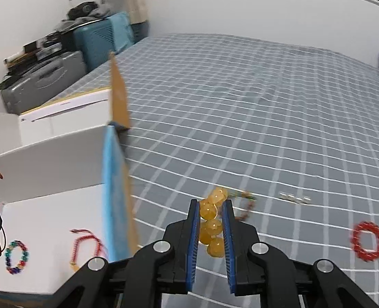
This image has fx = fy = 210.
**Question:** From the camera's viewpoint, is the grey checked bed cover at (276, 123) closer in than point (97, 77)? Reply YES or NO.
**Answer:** YES

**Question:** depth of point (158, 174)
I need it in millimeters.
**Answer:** Approximately 383mm.

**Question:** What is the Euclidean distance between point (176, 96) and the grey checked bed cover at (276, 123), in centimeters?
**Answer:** Approximately 32.0cm.

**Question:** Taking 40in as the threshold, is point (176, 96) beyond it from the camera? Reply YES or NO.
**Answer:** NO

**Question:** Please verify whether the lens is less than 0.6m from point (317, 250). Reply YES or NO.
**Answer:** YES

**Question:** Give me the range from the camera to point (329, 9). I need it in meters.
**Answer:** Point (329, 9) sits about 0.708m away.

